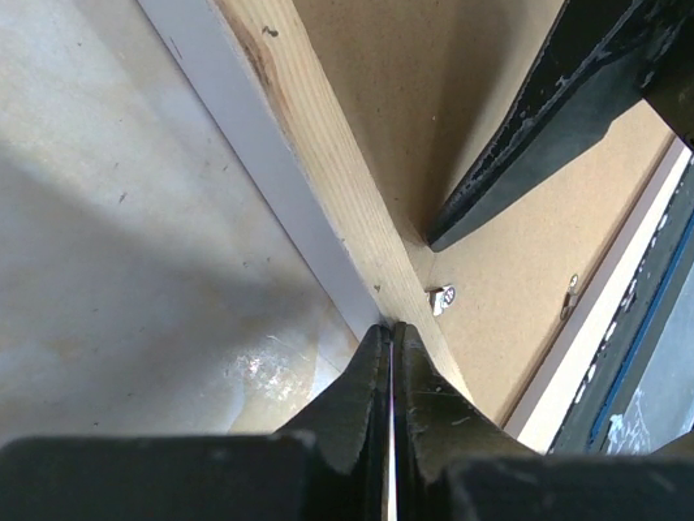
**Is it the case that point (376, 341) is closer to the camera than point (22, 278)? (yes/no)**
no

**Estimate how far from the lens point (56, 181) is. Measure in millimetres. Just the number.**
98

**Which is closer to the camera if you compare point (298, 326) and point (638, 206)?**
point (298, 326)

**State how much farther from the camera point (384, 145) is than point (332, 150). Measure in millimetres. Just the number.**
33

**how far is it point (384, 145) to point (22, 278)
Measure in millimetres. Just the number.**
87

